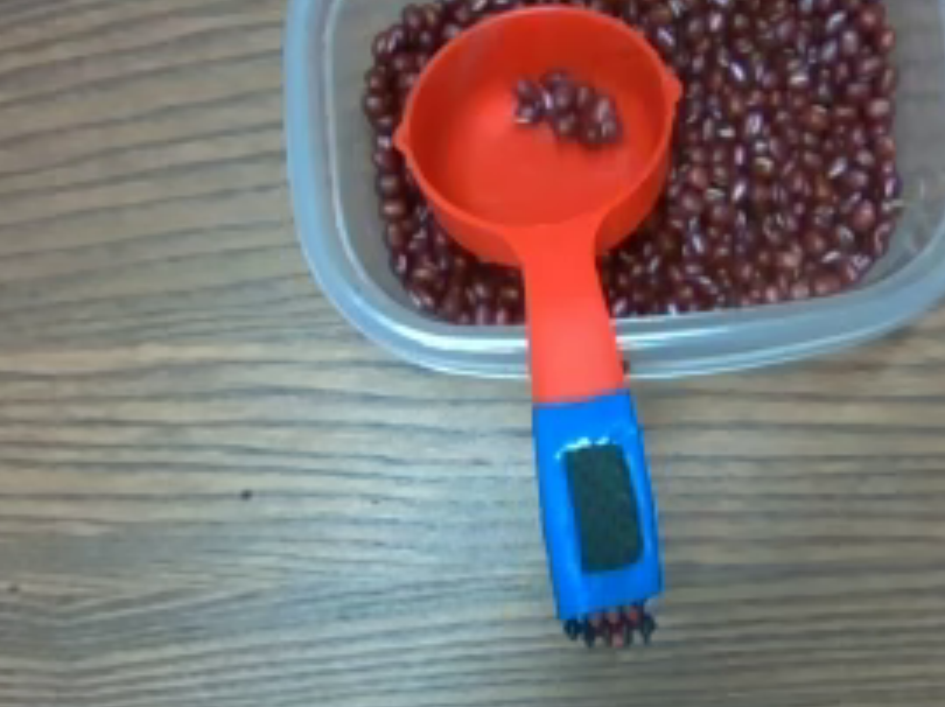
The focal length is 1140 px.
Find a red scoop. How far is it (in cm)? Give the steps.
Position in the image: (509, 166)
Edge pixels: (413, 173), (639, 221)
Size in pixels = √((639 - 413)² + (221 - 173)²) = 231 px
Physical size ≈ 5.7 cm
Depth = focal length × physical size / size in pixels = 1140 × 5.7 / 231 = 28.1 cm
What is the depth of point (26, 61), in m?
0.340
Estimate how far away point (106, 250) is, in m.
0.337
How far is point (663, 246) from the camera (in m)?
0.298
